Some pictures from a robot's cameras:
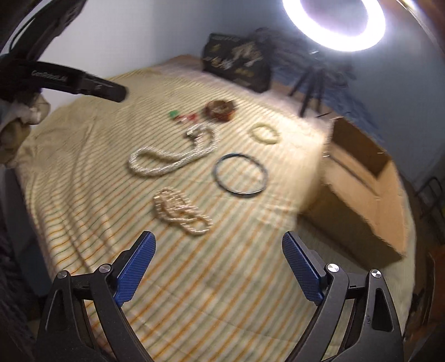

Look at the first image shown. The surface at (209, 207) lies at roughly 7.3 inches from the camera.
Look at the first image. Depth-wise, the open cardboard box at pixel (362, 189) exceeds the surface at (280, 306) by 4.2 inches.
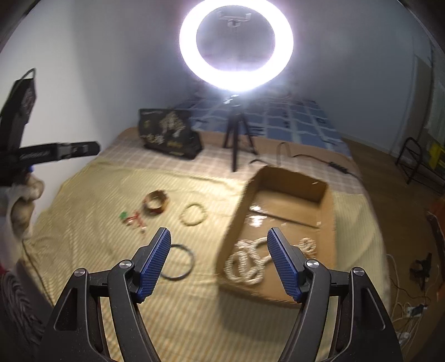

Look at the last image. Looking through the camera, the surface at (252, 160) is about 19.8 inches away.
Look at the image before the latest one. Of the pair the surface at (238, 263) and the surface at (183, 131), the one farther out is the surface at (183, 131).
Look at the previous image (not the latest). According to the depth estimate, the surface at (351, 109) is 26.3 inches from the camera.
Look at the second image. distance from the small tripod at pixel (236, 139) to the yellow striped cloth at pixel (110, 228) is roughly 15.2 inches
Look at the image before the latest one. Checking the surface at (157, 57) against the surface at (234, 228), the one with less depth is the surface at (234, 228).
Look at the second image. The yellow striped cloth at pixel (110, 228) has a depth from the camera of 12.8 inches.
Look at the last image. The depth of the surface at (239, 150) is 21.5 inches.
